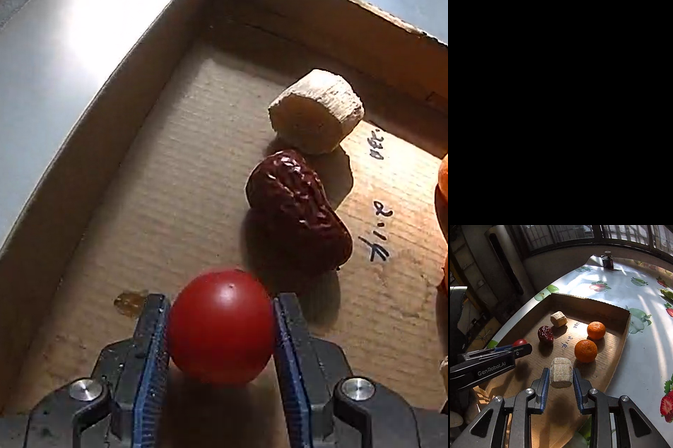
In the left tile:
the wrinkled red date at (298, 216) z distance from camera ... 14 centimetres
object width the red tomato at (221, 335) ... 3 centimetres
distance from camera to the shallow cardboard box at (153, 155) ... 16 centimetres
